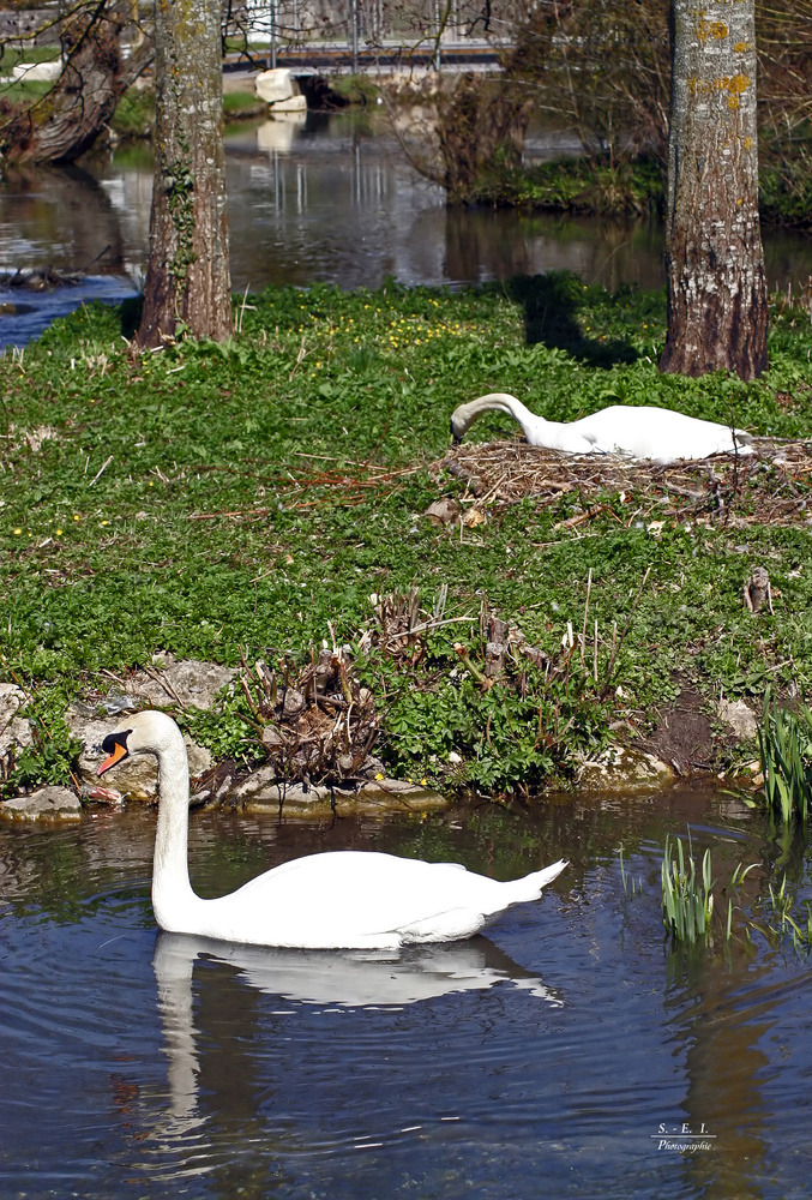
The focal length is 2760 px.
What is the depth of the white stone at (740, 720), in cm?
1656.2
